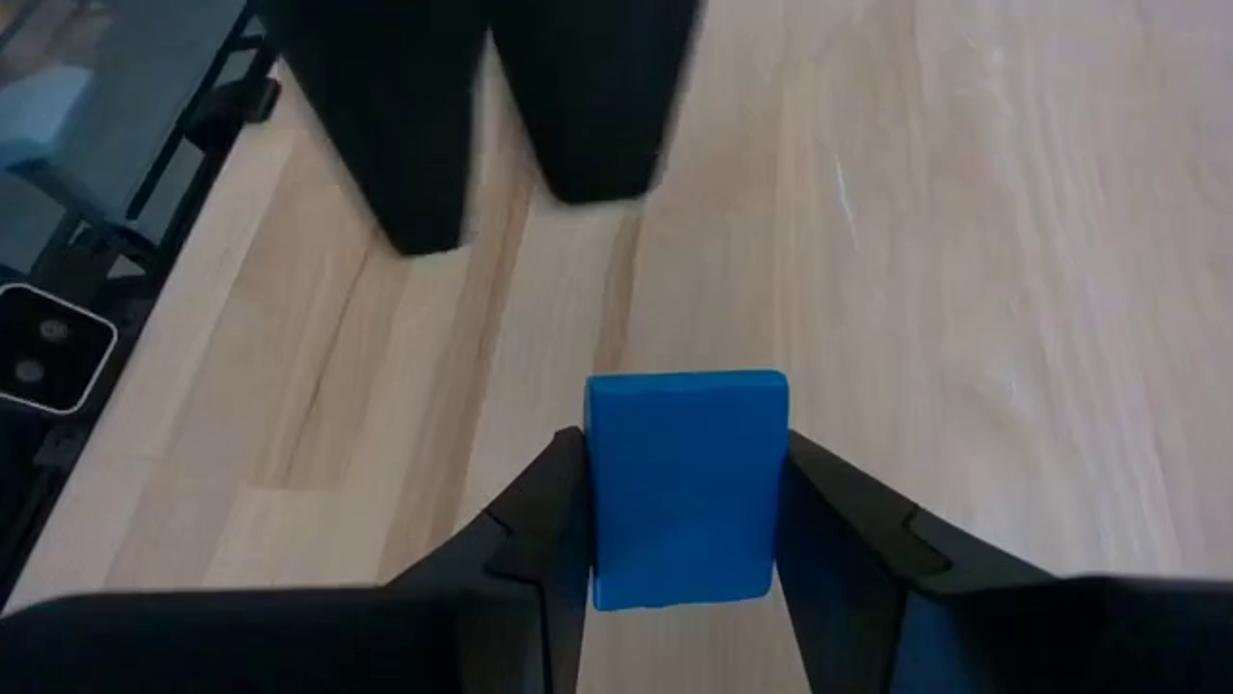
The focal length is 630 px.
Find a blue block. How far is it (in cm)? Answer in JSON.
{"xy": [686, 430], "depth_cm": 8.9}
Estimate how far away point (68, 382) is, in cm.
25.3
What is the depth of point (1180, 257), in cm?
16.8
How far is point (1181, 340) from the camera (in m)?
0.159
